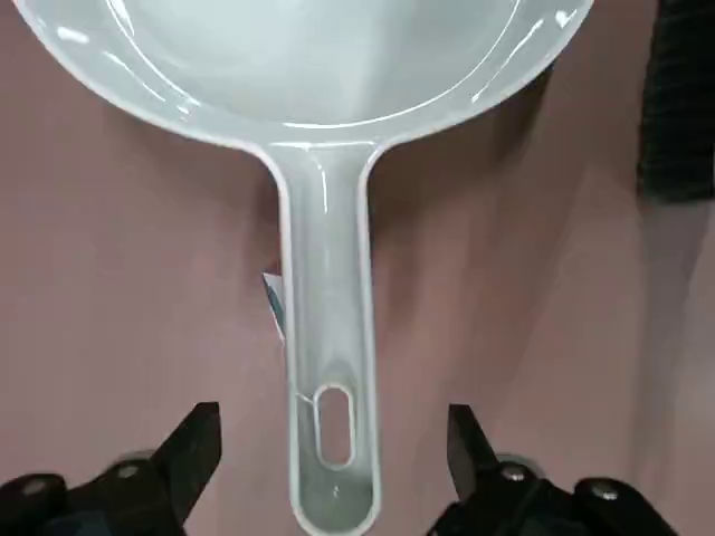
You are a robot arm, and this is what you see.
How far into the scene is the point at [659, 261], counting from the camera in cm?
22.6

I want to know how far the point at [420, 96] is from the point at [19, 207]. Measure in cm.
19.7

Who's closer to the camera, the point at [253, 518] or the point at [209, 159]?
point at [209, 159]

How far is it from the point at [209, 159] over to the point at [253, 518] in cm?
20.1

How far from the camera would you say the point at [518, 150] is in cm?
21.0

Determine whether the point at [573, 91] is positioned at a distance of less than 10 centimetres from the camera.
Nope.

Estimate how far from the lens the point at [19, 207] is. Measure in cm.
20.6

